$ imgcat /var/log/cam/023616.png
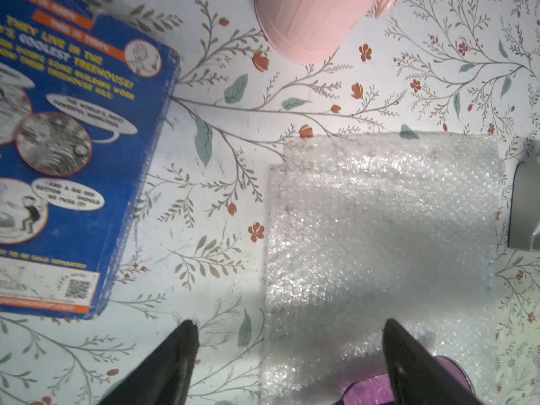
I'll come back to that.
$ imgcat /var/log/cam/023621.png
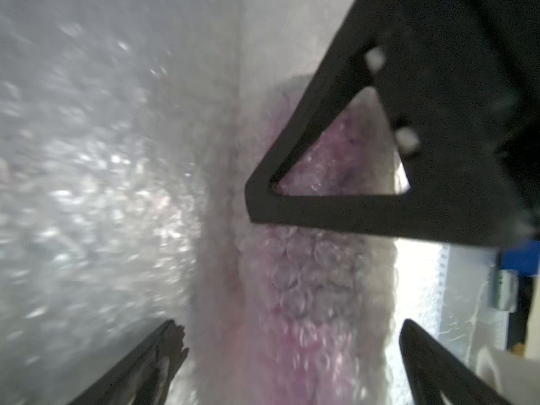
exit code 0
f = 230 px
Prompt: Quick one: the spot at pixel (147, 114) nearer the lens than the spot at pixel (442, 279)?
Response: yes

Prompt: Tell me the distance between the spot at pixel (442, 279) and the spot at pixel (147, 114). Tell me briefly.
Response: Around 34.5 centimeters, point to point.

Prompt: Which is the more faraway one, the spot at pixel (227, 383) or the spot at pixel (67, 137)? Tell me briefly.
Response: It's the spot at pixel (227, 383).

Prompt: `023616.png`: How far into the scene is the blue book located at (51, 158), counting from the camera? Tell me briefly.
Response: Somewhere near 16.0 centimeters.

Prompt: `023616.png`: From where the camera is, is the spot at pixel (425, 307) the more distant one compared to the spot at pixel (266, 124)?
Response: yes

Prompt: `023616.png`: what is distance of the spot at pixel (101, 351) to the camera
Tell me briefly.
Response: 19.9 centimeters.

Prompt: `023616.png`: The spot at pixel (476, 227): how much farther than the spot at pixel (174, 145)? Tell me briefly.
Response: 8.4 centimeters farther.

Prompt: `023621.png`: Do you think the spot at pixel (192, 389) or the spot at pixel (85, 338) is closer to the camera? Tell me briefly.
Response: The nearer one is the spot at pixel (85, 338).

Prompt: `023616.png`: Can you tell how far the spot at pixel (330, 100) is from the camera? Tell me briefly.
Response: Approximately 22.9 centimeters.

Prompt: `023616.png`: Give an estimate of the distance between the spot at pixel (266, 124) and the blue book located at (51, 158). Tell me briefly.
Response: Roughly 15.6 centimeters in a straight line.

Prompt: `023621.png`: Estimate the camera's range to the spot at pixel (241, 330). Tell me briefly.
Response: It's 12.8 centimeters away.

